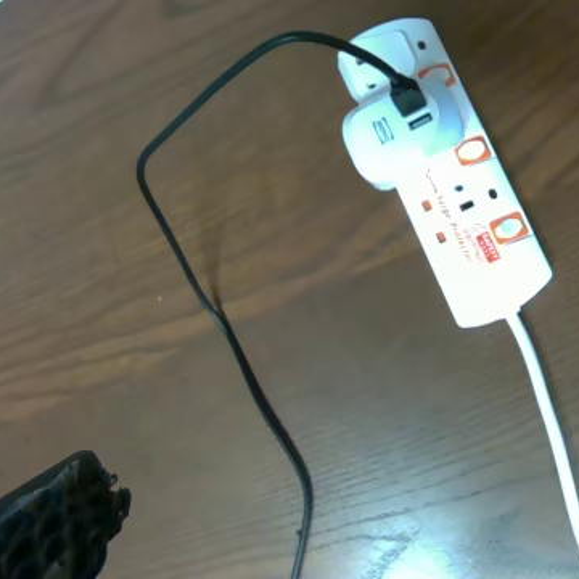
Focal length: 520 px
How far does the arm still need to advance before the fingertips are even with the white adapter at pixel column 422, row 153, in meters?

0.233 m

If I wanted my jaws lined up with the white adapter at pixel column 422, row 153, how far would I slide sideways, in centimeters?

right 4.0 cm

